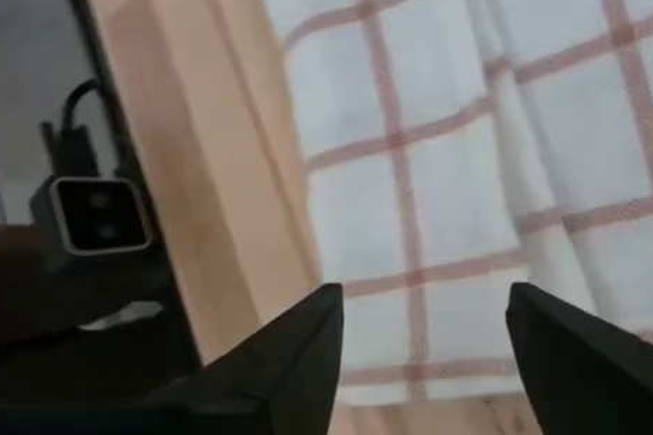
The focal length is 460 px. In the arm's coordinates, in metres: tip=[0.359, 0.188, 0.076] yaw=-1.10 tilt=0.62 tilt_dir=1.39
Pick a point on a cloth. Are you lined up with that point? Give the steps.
Cloth: at (571, 126)
Where the gripper would land if lowered vertically: (518, 276)
Offset right in the picture ≈ 0.019 m
Offset up in the picture ≈ 0.055 m
Picture right, in the arm's axes = (cos(yaw), sin(yaw)) = (cos(-1.10), sin(-1.10)) = (0.454, -0.891)
Picture up, in the arm's axes = (-sin(yaw), cos(yaw)) = (0.891, 0.454)
Move = offset right * picture right + offset up * picture up = 0.019 * (0.454, -0.891) + 0.055 * (0.891, 0.454) = (0.058, 0.008) m
Goal = tip + move = (0.359, 0.188) + (0.058, 0.008) = (0.417, 0.196) m
Length of the move = sqrt(0.058^2 + 0.008^2) = 0.059 m
Lined up (within 0.02 m)? 0.059 >= 0.02, so no
